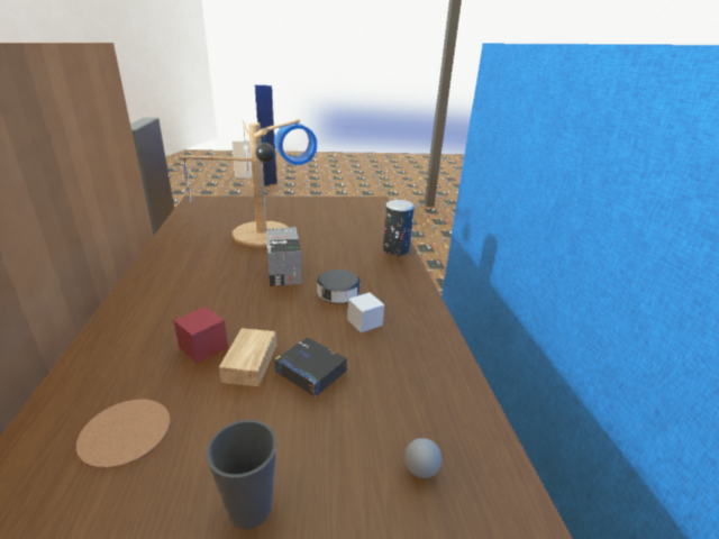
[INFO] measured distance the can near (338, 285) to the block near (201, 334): 27.1 centimetres
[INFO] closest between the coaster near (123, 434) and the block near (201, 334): The coaster
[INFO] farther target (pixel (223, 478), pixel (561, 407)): Pixel (561, 407)
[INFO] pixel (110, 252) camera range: 107.8 centimetres
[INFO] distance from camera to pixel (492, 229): 117.8 centimetres
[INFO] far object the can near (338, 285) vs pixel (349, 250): Pixel (349, 250)
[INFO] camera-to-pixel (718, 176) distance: 53.2 centimetres
